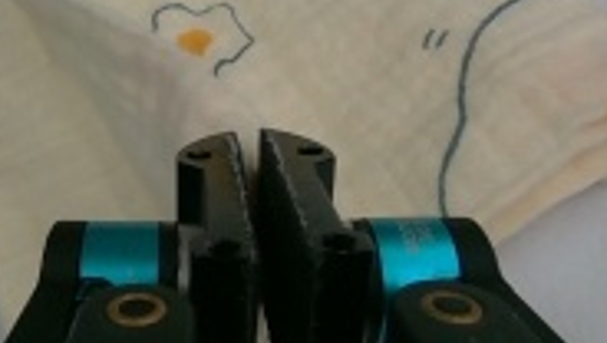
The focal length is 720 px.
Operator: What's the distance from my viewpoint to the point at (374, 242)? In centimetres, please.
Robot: 8.5 cm.
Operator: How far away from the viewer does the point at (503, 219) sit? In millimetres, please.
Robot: Close to 149 mm.
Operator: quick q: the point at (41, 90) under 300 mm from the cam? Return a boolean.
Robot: true
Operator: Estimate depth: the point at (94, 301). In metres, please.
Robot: Its depth is about 0.068 m.
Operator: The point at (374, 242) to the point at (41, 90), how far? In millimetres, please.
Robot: Straight line: 124 mm.
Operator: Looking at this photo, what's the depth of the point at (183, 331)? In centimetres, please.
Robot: Approximately 6.5 cm.
